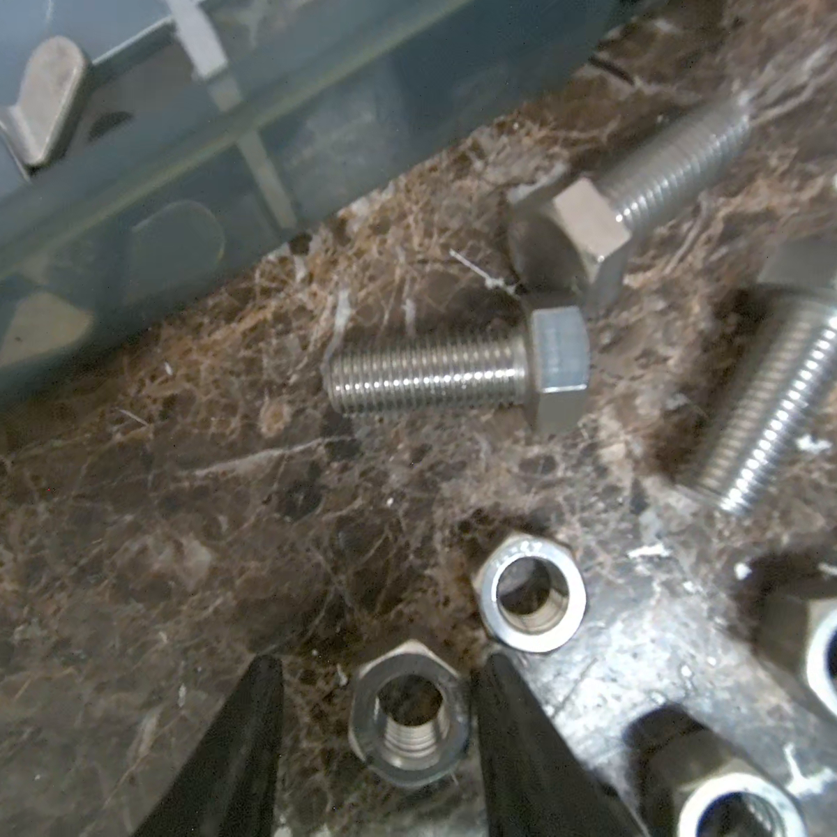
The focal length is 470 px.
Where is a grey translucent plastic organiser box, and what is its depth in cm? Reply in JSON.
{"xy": [201, 169], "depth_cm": 7.0}
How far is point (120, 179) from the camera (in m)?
0.065
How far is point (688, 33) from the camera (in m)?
0.111
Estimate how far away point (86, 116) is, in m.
0.108
